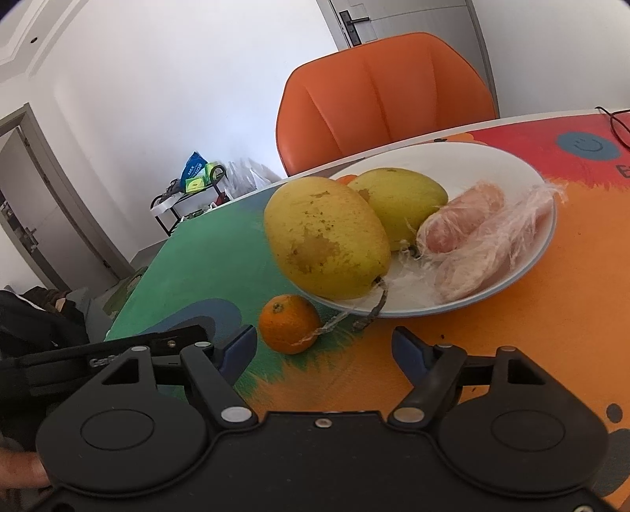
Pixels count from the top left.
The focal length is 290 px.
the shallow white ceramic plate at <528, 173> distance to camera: 172 mm.
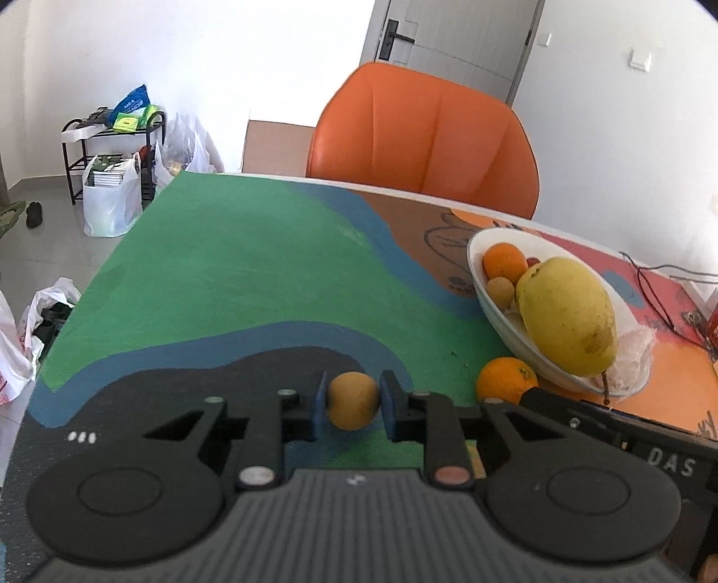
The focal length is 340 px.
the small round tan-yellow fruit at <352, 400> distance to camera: 128 mm.
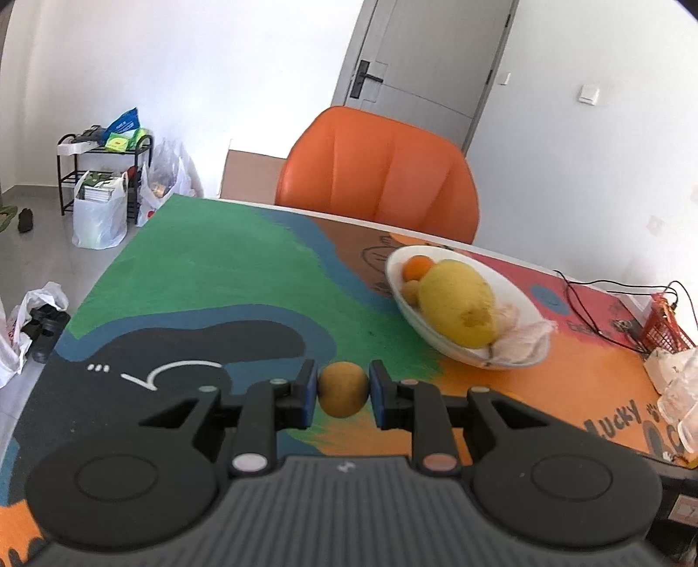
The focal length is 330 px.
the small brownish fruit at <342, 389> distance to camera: 127 mm.
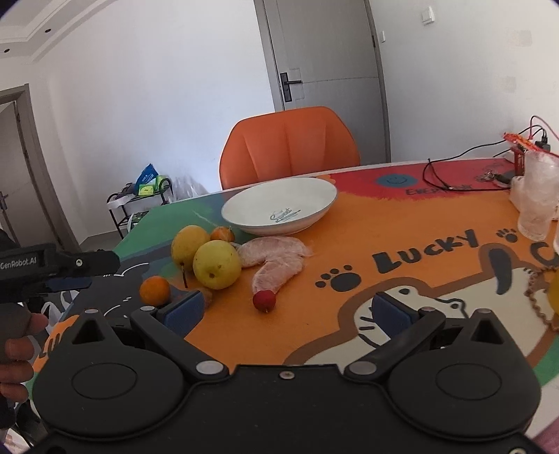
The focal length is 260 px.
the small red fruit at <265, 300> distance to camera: 268 mm.
